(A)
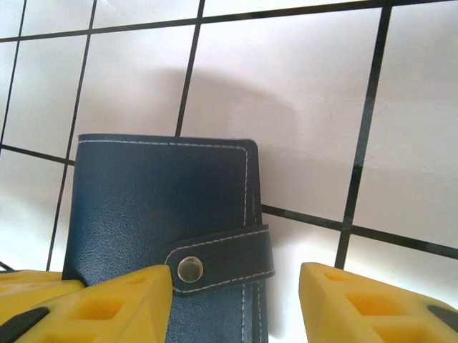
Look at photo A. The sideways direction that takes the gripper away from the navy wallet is right.
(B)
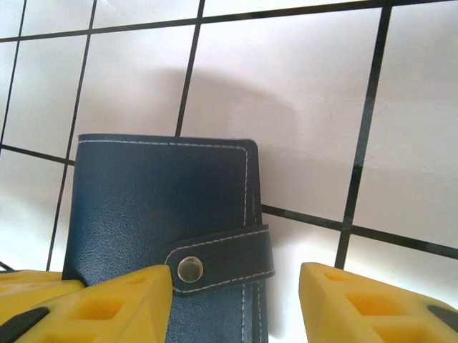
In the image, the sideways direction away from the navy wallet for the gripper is right.
